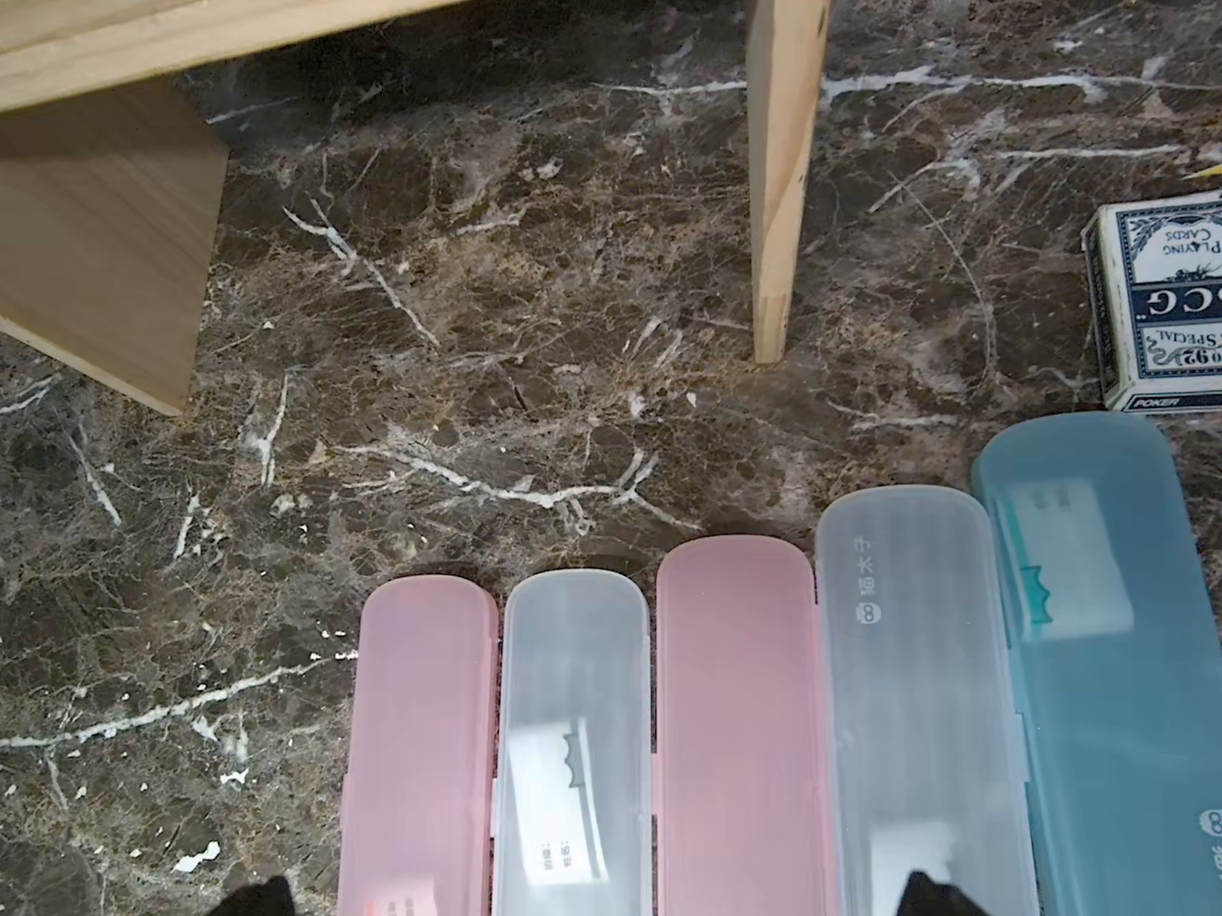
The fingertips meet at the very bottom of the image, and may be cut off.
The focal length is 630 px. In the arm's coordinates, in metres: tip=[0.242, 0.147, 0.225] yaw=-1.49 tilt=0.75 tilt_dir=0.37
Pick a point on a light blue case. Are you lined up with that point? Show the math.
Light blue case: pixel (1164, 902)
Going straight down, the gripper lands at: (704, 786)
Offset right in the image ≈ 0.173 m
Offset up in the image ≈ -0.034 m
Image right, in the arm's axes = (cos(yaw), sin(yaw)) = (cos(-1.49), sin(-1.49)) = (0.081, -0.997)
Image up, in the arm's axes = (-sin(yaw), cos(yaw)) = (0.997, 0.081)
Move = offset right · image right + offset up · image up = 0.173 · (0.081, -0.997) + (-0.034) · (0.997, 0.081) = (-0.020, -0.175) m
New position = tip + move = (0.242, 0.147) + (-0.020, -0.175) = (0.222, -0.028) m
Length of the move = √((-0.020)² + (-0.175)²) = 0.176 m
Lined up (within 0.02 m)? 0.176 ≥ 0.02, so no
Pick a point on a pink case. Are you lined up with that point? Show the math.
Pink case: pixel (412, 906)
Going straight down, the gripper lands at: (704, 786)
Offset right in the image ≈ -0.143 m
Offset up in the image ≈ -0.057 m
Image right, in the arm's axes = (cos(yaw), sin(yaw)) = (cos(-1.49), sin(-1.49)) = (0.081, -0.997)
Image up, in the arm's axes = (-sin(yaw), cos(yaw)) = (0.997, 0.081)
Move = offset right · image right + offset up · image up = -0.143 · (0.081, -0.997) + (-0.057) · (0.997, 0.081) = (-0.068, 0.138) m
New position = tip + move = (0.242, 0.147) + (-0.068, 0.138) = (0.174, 0.285) m
Length of the move = √((-0.068)² + 0.138²) = 0.154 m
Lined up (within 0.02 m)? 0.154 ≥ 0.02, so no
